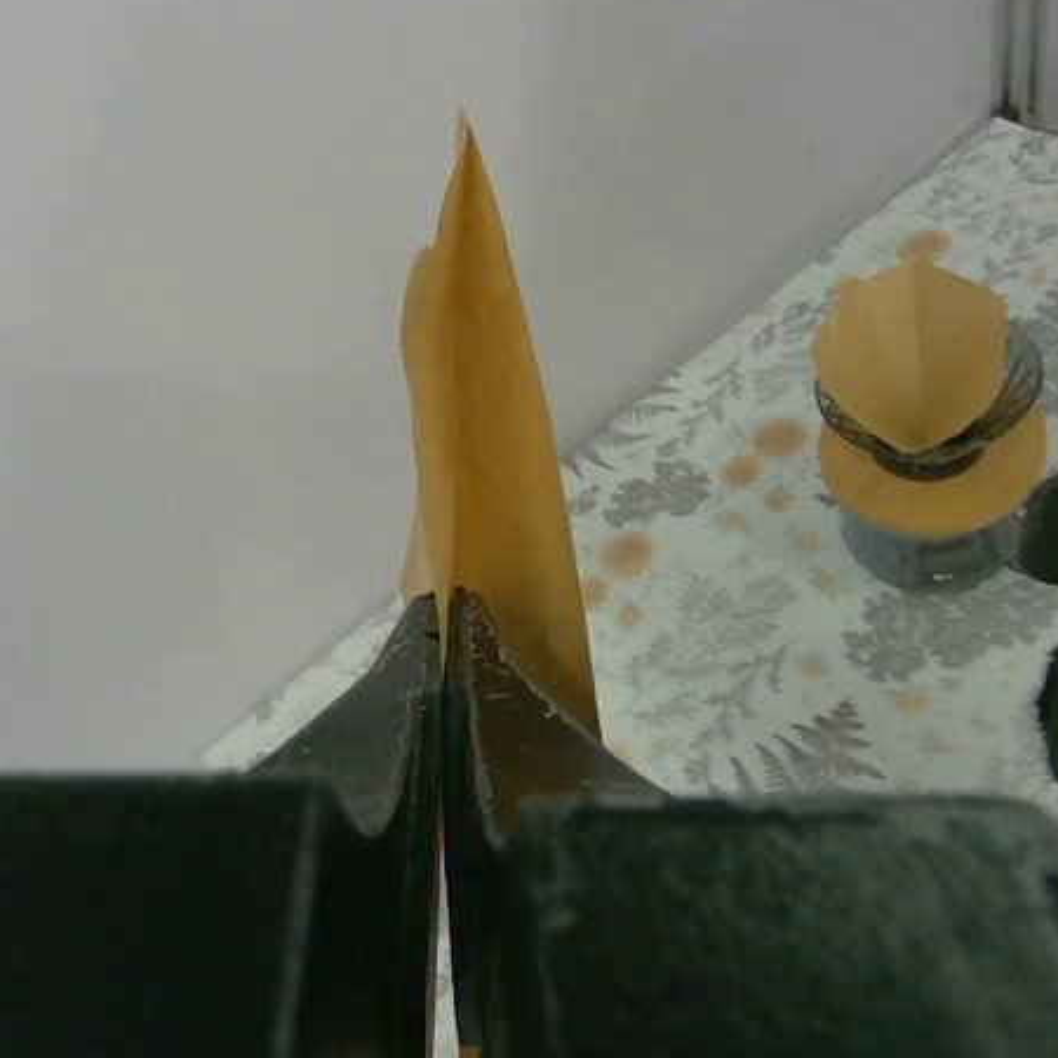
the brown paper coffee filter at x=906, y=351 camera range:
49 cm
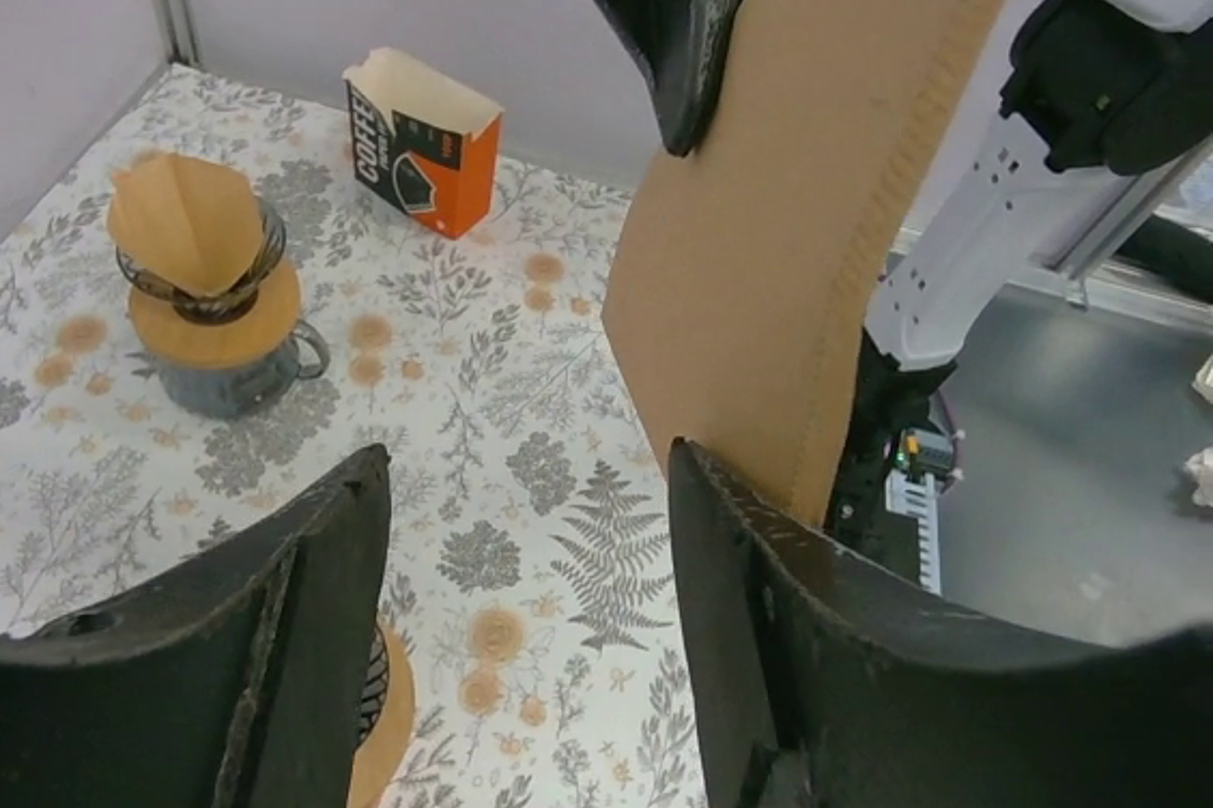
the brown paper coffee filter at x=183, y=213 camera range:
57 cm
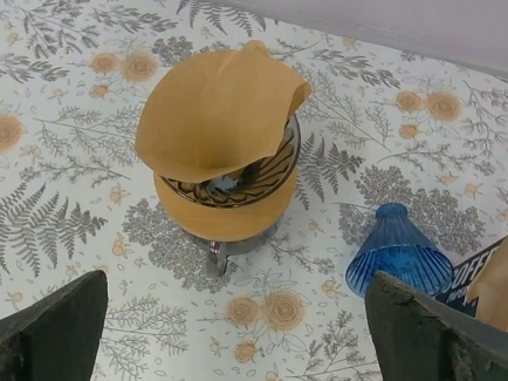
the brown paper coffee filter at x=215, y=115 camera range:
36 cm
